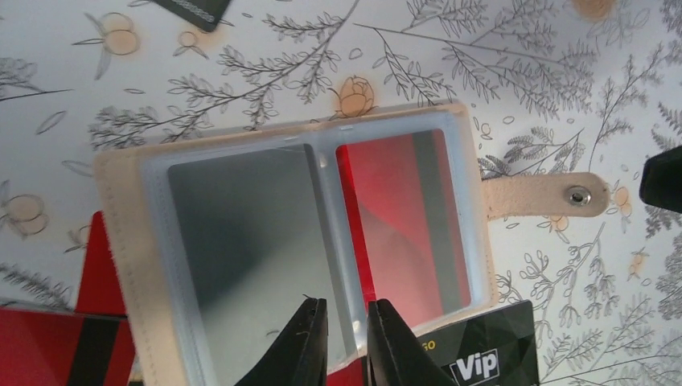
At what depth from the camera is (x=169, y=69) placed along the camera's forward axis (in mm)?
130

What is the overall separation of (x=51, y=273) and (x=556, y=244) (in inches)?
9.31

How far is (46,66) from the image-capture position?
11.7 cm

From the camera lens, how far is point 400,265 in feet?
0.501

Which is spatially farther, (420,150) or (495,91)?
(495,91)

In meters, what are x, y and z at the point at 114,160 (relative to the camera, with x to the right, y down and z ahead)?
(-0.076, -0.011, 0.116)

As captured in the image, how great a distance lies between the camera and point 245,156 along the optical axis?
12.6cm

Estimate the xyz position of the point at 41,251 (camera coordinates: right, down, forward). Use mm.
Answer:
(-102, 20, 117)

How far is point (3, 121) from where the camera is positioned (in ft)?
0.371

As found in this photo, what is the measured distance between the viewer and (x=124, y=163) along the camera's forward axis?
116 millimetres

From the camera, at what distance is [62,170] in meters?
0.119

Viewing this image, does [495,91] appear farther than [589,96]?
No

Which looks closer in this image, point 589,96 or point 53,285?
point 53,285

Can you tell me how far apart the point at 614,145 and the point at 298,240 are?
0.687 feet

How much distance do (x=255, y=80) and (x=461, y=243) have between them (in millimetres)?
117

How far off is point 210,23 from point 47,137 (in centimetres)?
7.0

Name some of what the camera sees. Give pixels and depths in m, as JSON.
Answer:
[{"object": "red card", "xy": [402, 217], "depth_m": 0.153}, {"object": "open card holder", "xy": [121, 233], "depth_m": 0.116}]

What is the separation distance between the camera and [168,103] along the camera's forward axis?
0.426ft
